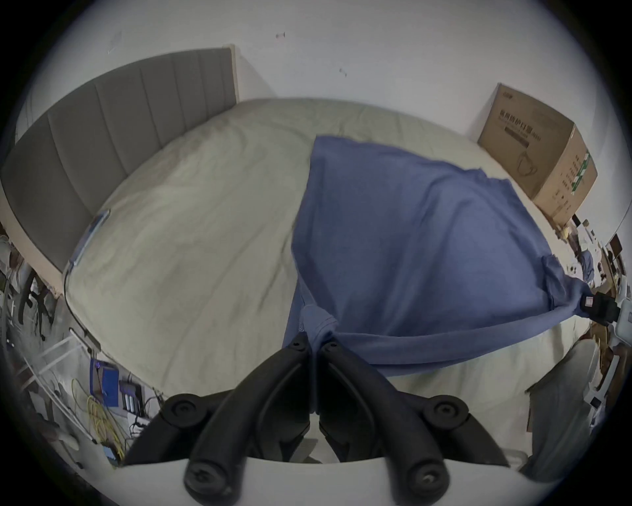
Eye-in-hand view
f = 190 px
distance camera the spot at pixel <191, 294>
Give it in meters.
0.160 m
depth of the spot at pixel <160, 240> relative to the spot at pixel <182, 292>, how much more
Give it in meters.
0.038 m
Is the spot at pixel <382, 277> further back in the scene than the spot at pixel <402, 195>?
nope
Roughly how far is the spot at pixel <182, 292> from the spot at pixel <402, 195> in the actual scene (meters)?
0.321 m
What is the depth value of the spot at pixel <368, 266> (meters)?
0.188 m
